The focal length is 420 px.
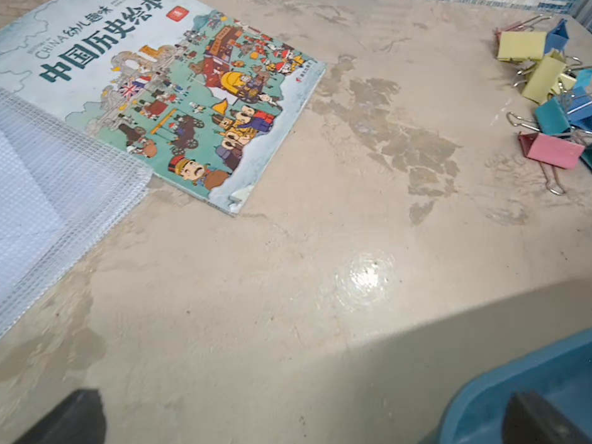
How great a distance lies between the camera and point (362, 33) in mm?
458

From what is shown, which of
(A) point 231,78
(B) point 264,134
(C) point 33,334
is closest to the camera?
(C) point 33,334

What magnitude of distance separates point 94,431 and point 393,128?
330mm

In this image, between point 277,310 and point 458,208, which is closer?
point 277,310

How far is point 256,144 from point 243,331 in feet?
0.44

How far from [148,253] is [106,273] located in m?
0.02

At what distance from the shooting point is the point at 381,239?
30.0 cm

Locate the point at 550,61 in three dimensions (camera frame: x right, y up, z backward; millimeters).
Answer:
(281, 167, -440)

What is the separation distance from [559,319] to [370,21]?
0.35m

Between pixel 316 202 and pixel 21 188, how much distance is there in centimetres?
18.2

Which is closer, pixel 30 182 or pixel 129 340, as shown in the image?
pixel 129 340

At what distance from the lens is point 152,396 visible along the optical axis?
0.21 metres

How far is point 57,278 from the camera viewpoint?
0.762 feet

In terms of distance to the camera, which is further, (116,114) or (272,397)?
(116,114)

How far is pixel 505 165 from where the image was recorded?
38.6 cm

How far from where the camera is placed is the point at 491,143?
0.40 metres

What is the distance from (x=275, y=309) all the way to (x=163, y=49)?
0.22 m

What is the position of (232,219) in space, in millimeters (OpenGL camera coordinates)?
(-41, 3, -279)

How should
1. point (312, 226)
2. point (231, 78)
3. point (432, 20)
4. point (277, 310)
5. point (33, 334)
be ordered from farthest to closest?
1. point (432, 20)
2. point (231, 78)
3. point (312, 226)
4. point (277, 310)
5. point (33, 334)

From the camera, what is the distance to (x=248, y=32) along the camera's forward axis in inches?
14.92

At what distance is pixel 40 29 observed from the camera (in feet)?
1.06

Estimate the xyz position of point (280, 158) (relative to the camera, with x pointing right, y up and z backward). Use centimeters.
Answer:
(-1.2, 4.7, -31.9)

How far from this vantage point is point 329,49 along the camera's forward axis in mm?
420
